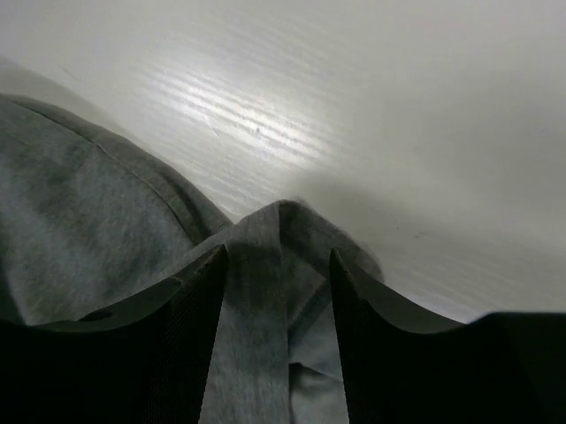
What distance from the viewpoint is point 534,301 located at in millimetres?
156

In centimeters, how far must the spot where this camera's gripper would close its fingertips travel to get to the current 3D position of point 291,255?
1.6

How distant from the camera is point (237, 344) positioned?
17.3cm

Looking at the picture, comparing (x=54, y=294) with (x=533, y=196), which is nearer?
(x=533, y=196)

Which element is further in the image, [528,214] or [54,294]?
[54,294]

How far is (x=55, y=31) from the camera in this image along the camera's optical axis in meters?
0.182

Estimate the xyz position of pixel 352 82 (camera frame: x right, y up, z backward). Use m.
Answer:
(0.028, 0.057, -0.156)

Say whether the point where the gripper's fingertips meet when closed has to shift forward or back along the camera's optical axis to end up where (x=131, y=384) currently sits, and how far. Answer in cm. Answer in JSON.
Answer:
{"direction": "back", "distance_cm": 8.6}

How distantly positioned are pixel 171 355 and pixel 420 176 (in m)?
0.125

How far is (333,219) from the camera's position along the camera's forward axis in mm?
169

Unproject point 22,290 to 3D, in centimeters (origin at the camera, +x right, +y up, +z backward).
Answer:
(-15.0, -4.5, -19.2)

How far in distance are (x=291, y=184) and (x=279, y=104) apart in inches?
1.51

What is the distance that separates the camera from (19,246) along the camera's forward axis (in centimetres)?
18.8

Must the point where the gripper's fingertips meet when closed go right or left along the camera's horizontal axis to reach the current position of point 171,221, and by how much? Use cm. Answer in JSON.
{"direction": "left", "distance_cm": 5.2}

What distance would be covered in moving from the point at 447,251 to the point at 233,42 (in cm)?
14.1

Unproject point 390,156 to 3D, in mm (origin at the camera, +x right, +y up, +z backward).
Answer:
(45, 24, -158)

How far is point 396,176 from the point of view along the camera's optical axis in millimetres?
159

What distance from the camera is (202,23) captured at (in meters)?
0.165

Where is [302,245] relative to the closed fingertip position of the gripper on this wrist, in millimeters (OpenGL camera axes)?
(11, 2, -15)

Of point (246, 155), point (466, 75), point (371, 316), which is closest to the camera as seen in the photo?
point (371, 316)

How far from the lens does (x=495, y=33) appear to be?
5.56 inches

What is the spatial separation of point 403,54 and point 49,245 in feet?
0.656

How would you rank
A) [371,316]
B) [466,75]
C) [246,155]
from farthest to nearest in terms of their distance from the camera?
[246,155]
[466,75]
[371,316]

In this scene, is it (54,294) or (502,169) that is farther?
(54,294)

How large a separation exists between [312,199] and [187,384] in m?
0.099

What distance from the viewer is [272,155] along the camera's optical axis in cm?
17.0
